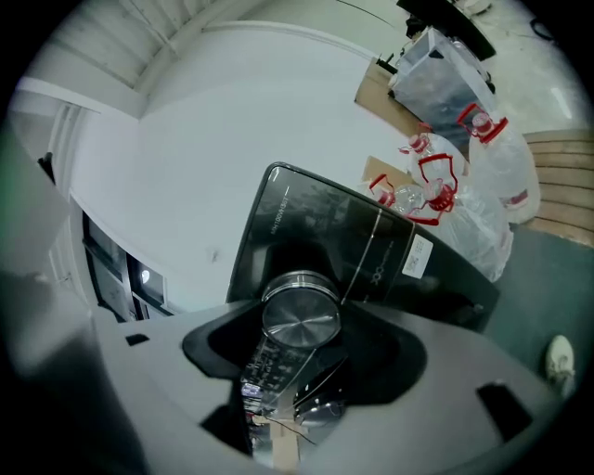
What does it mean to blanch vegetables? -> Boil briefly, then cool in ice water
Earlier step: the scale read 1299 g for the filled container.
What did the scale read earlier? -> The scale read 1299 g.
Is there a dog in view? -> No, there isn't.
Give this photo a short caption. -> Wrist camera view of an indoor room
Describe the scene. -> A fisheye view shows a black, glossy appliance-like object with a round metallic part in front of it, against a white wall. Several large clear plastic bottles with red caps and handles stand beside it, near a translucent bin and some cardboard. Part of a light-coloured shoe is visible at the right.
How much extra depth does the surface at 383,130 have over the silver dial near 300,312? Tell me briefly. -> By about 68.3 cm.
